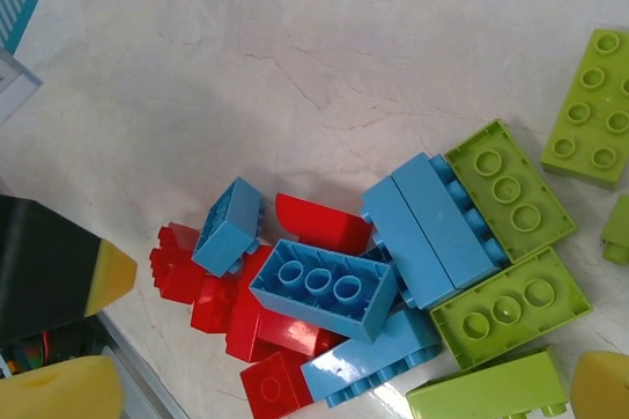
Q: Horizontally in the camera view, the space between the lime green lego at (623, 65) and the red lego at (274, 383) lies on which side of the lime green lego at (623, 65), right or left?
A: Left
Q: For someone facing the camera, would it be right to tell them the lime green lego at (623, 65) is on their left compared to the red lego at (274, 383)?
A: Yes
